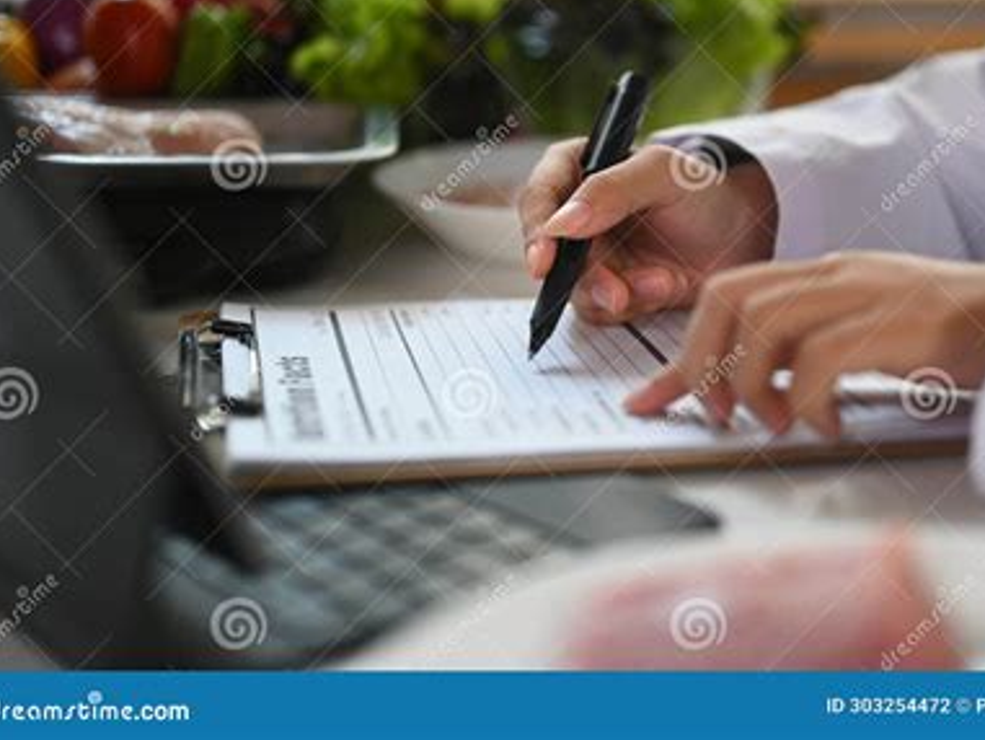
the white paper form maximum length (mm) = 294
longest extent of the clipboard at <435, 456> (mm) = 309
